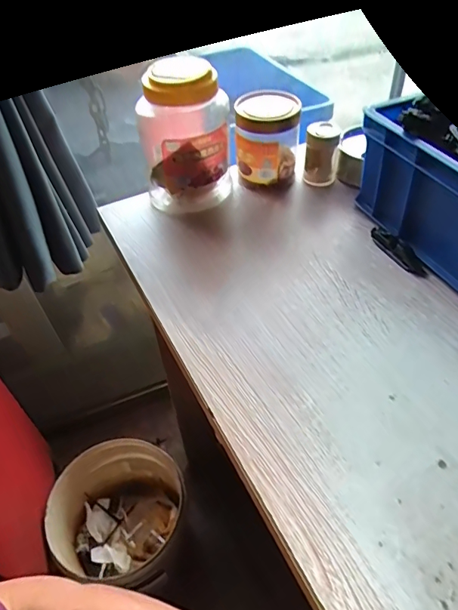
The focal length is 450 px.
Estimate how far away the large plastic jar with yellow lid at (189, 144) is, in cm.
58.7
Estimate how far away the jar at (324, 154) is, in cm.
62.0
